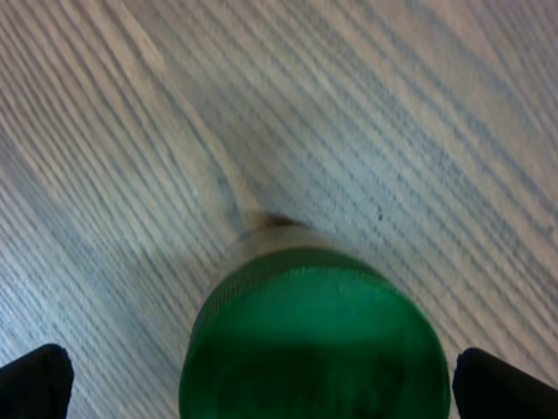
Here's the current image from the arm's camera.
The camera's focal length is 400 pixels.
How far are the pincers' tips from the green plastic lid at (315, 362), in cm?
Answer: 1.2cm
